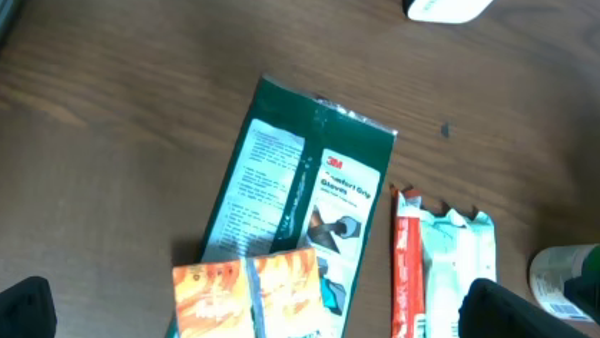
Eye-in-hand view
The end effector reaches the red packet at pixel [408, 327] with its fingertips after moving 13.2 cm right, 24.6 cm down and 21.4 cm forward.
The green packet at pixel [297, 201] sits 31.0 cm from the gripper's fingertips.
